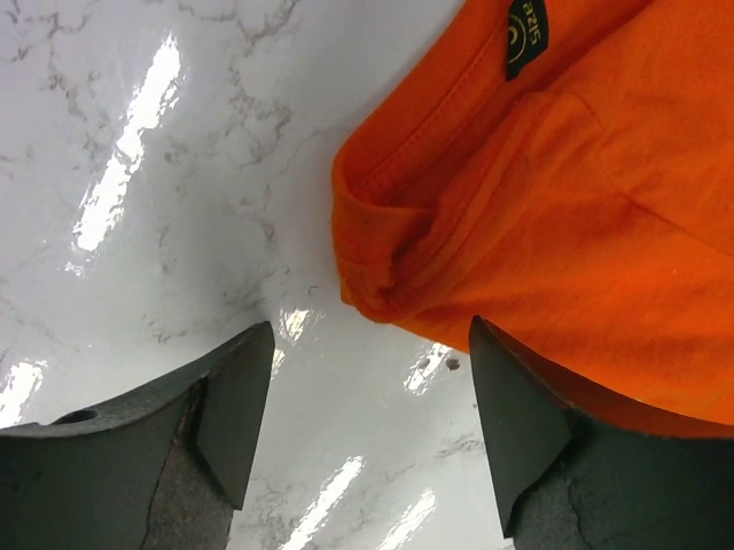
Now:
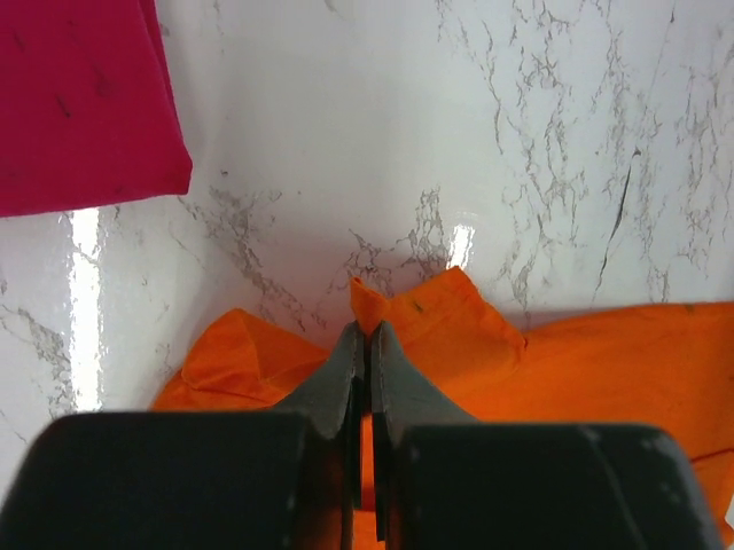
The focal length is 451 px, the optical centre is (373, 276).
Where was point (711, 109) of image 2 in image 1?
out of view
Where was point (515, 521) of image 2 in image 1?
on the gripper
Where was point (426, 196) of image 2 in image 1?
out of view
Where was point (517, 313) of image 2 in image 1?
out of view
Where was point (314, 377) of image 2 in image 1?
on the gripper
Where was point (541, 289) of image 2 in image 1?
out of view
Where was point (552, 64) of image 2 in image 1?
out of view
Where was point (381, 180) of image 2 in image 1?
out of view
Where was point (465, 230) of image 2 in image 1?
out of view
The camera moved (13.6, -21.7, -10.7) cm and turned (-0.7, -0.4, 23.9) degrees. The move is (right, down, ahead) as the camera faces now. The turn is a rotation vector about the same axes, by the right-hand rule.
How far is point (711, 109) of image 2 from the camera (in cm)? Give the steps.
Match in image 1: out of view, so can't triangulate
Estimated depth ≈ 31.9 cm
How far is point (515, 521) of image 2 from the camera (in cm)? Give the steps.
Match in image 1: it moves with the camera, so can't triangulate
Estimated depth ≈ 2.9 cm
